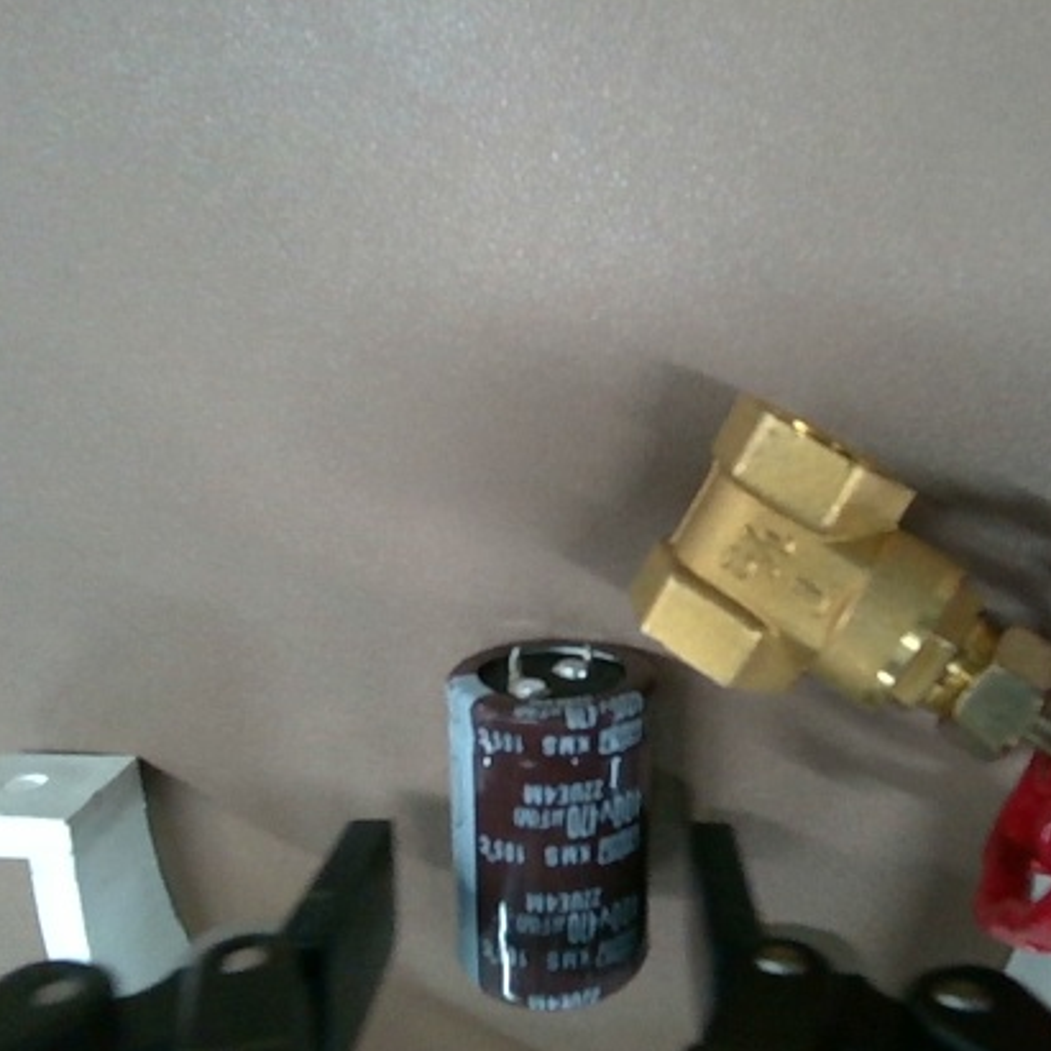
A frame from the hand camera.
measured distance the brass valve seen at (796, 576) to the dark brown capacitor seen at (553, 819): 5 cm
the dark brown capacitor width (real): 3 cm
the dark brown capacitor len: 5 cm
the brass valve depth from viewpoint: 13 cm
